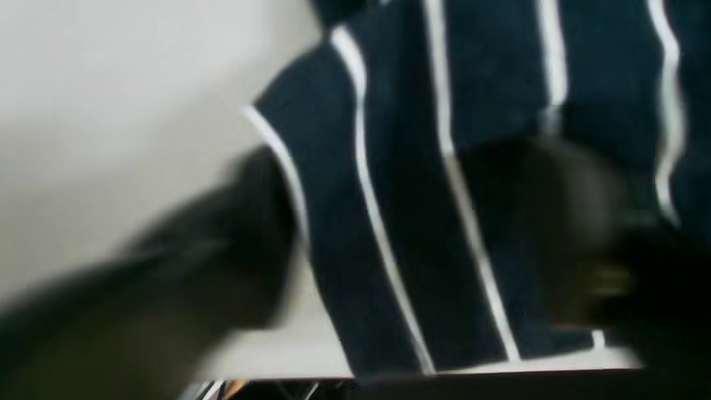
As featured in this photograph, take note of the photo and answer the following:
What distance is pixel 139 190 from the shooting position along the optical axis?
8.53 inches

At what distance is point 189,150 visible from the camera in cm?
19.8

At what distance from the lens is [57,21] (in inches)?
8.11

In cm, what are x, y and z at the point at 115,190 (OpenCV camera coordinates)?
(-10.8, -0.4, 22.3)

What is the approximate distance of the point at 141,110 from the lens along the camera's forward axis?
20.2 cm

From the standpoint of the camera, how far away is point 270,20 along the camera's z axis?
0.540ft

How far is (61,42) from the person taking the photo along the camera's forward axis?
0.209 metres

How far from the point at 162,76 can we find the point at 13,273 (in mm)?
165

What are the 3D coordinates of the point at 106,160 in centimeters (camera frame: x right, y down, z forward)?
(-11.0, -1.8, 21.9)

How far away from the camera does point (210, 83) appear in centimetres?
18.3

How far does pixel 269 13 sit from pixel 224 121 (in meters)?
0.046

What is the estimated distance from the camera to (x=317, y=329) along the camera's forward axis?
20.1 centimetres

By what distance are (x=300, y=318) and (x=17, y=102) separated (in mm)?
165

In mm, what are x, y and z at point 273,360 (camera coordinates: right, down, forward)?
(-37, 75, 218)

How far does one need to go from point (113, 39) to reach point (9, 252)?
149mm

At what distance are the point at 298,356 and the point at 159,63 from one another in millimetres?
137

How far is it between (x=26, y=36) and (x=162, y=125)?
76 millimetres

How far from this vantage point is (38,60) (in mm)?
217
